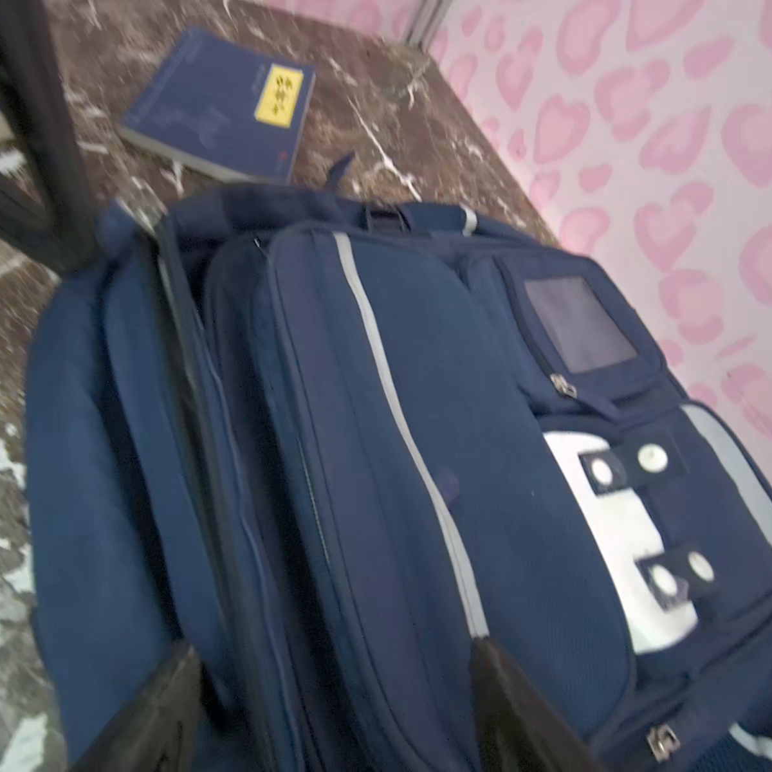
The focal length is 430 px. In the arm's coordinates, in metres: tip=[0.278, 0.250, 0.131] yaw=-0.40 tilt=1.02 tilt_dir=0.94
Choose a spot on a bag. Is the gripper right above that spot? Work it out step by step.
Bag: pixel (402, 451)
Spot straight below the gripper: (230, 642)
Error right in the picture ≈ 0.054 m
Error up in the picture ≈ 0.066 m
Picture right, in the arm's axes = (cos(yaw), sin(yaw)) = (cos(-0.40), sin(-0.40)) = (0.921, -0.389)
Picture up, in the arm's axes = (-sin(yaw), cos(yaw)) = (0.389, 0.921)
Move = error right · picture right + error up · picture up = 0.054 · (0.921, -0.389) + 0.066 · (0.389, 0.921) = (0.075, 0.040) m
New position = tip + move = (0.278, 0.250) + (0.075, 0.040) = (0.353, 0.290) m
Distance to move = √(0.075² + 0.040²) = 0.085 m
Lined up (within 0.02 m)? 0.085 ≥ 0.02, so no
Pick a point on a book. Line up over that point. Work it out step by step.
Book: pixel (217, 114)
Spot straight below the gripper: (230, 642)
Error right in the picture ≈ -0.049 m
Error up in the picture ≈ 0.364 m
Picture right, in the arm's axes = (cos(yaw), sin(yaw)) = (cos(-0.40), sin(-0.40)) = (0.921, -0.389)
Picture up, in the arm's axes = (-sin(yaw), cos(yaw)) = (0.389, 0.921)
Move = error right · picture right + error up · picture up = -0.049 · (0.921, -0.389) + 0.364 · (0.389, 0.921) = (0.096, 0.354) m
New position = tip + move = (0.278, 0.250) + (0.096, 0.354) = (0.374, 0.604) m
Distance to move = √(0.096² + 0.354²) = 0.367 m
Already lined up (within 0.02 m)? 0.367 ≥ 0.02, so no
